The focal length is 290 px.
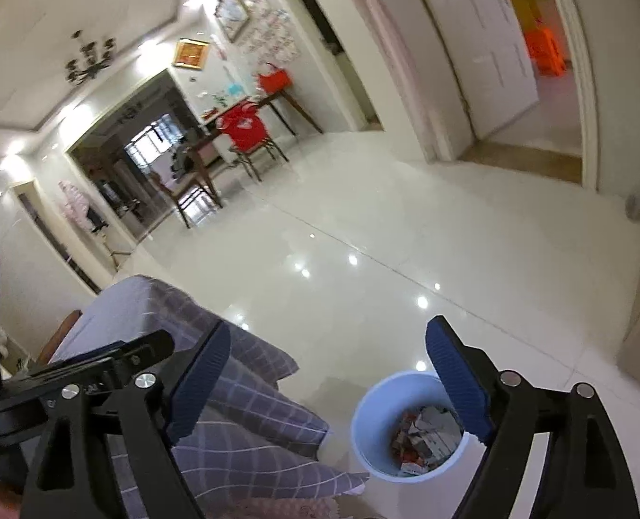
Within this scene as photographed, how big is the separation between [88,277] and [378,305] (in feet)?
14.11

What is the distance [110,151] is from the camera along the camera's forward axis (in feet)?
12.35

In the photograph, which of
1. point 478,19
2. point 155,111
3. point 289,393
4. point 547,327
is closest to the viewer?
point 547,327

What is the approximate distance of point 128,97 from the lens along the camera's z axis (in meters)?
3.25

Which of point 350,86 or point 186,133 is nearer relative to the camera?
point 350,86

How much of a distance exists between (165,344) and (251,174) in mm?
3339

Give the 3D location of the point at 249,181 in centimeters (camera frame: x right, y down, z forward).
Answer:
(-77.5, -85.7, 307.3)

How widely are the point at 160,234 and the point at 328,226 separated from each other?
9.905 feet

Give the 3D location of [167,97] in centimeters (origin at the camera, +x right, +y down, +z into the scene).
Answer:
(-256.9, -263.8, 382.3)

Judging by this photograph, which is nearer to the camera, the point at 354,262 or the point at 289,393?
the point at 289,393

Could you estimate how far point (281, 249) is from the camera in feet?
5.52

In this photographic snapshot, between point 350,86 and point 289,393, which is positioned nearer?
point 289,393

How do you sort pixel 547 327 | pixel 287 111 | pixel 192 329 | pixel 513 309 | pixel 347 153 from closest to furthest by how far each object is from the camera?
1. pixel 192 329
2. pixel 547 327
3. pixel 513 309
4. pixel 347 153
5. pixel 287 111

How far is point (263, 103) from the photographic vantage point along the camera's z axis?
277.7 centimetres

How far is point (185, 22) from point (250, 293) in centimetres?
433.1

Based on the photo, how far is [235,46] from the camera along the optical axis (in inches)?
119.63

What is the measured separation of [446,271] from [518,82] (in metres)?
1.55

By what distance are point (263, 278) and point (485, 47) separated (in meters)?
1.92

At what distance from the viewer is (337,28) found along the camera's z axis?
49.05 inches

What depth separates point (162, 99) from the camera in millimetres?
3803

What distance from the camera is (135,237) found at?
164.94 inches

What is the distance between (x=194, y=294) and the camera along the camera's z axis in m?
1.83

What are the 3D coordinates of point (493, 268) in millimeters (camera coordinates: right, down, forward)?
(606, 37, 895)
